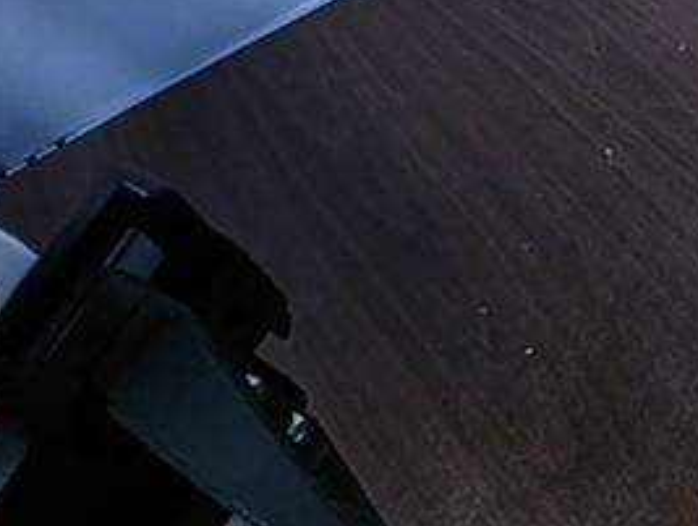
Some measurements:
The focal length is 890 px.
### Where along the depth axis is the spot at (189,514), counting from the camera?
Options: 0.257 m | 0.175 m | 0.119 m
0.175 m

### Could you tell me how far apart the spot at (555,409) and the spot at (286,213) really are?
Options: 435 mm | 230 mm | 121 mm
230 mm

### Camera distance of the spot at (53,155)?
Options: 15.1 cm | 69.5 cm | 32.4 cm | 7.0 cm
69.5 cm

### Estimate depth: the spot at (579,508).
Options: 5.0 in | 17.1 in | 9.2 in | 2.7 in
17.1 in

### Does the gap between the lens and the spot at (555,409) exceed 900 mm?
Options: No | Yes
No

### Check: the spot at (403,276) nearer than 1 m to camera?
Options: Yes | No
Yes

